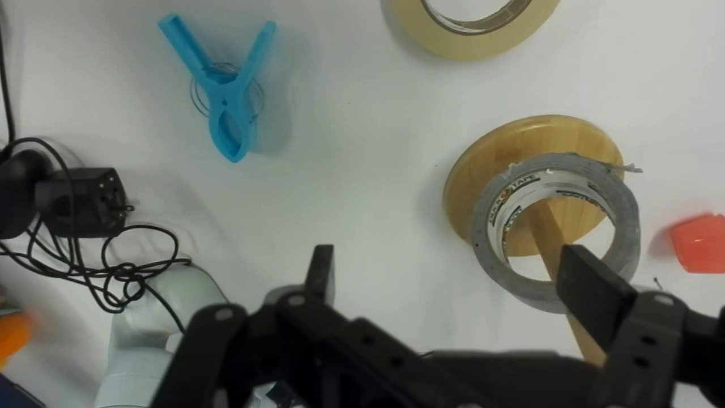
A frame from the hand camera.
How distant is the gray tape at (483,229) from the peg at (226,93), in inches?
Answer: approx. 8.7 in
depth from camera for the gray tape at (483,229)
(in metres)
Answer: approx. 0.298 m
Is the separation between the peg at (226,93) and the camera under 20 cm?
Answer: no
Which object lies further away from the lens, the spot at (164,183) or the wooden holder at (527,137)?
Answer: the spot at (164,183)
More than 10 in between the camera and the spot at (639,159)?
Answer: yes
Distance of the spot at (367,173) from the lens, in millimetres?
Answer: approx. 402 mm
